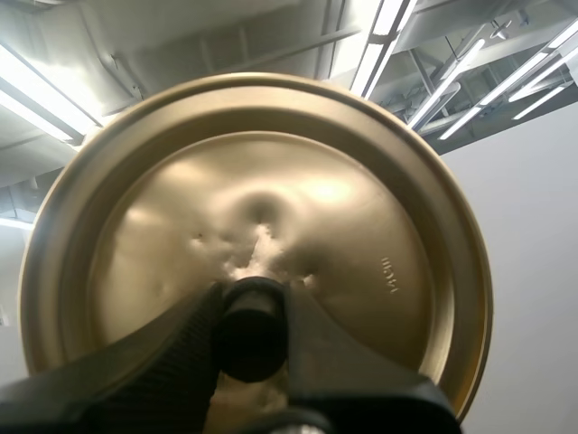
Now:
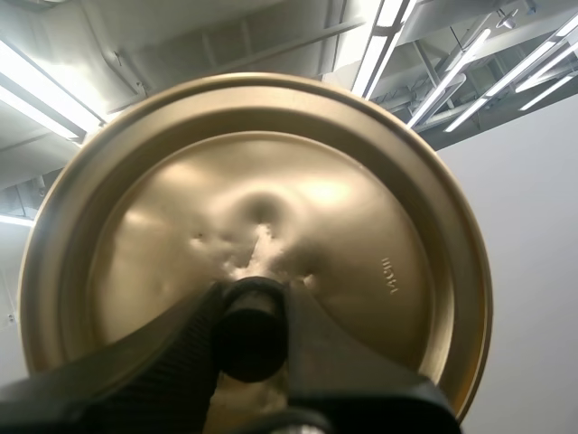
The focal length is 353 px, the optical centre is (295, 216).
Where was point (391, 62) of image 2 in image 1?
[387, 70]
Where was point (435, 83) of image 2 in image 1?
[430, 91]
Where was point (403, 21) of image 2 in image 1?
[399, 29]
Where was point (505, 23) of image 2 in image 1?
[499, 34]
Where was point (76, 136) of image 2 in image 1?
[70, 138]
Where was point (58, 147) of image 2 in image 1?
[51, 149]
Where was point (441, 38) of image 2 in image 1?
[436, 47]
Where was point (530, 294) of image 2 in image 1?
[525, 302]
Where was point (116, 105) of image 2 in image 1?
[112, 107]
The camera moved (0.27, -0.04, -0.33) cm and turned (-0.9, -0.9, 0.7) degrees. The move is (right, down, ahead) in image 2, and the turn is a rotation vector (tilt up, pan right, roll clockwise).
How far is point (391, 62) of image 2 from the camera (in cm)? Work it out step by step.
Same point in image 1: (387, 70)
Lens distortion: small
With the camera's turn undone = (387, 70) rotated by (0.9, 0.9, -0.7) degrees = (392, 62)
Parallax in x = 392 - 391 = 1 px, too small to triangulate
Depth by eye: about 430.0 cm
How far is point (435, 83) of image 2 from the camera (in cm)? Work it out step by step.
Same point in image 1: (430, 91)
Lens distortion: small
With the camera's turn undone = (430, 91) rotated by (0.9, 0.9, -0.7) degrees = (436, 82)
Parallax in x = 436 - 435 = 1 px, too small to triangulate
Depth by eye: about 416.2 cm
